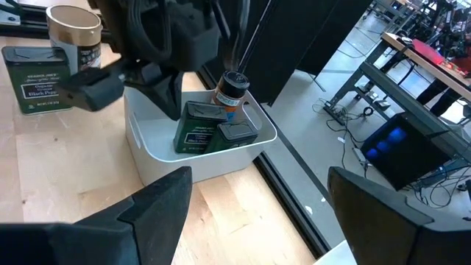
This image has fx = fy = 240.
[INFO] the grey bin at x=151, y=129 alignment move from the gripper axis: 5.8in left, then 2.7in down
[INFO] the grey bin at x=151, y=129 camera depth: 14.6in
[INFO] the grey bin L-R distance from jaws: 5.8in left
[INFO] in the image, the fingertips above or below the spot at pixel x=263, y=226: above
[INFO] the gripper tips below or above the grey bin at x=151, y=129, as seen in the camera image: below
